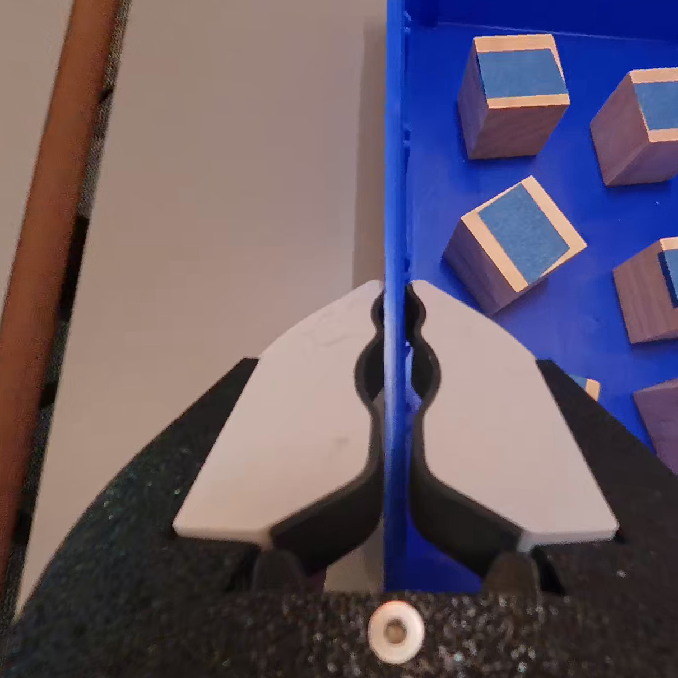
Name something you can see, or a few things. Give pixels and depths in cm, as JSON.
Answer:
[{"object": "brown strip", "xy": [53, 193], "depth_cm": 22.1}]

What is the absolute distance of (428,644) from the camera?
4.9cm

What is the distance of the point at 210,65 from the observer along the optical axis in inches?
9.71

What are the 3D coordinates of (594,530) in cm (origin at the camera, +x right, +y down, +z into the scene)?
(3.6, 2.7, 5.9)

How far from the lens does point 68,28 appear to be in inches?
8.96

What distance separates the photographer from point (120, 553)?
66 millimetres

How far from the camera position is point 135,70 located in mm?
247

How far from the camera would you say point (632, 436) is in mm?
71

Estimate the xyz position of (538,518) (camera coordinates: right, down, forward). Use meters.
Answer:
(0.029, 0.026, 0.062)

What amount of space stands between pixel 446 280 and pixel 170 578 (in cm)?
17.8

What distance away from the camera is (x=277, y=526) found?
66 mm

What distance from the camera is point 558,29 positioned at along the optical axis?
236mm
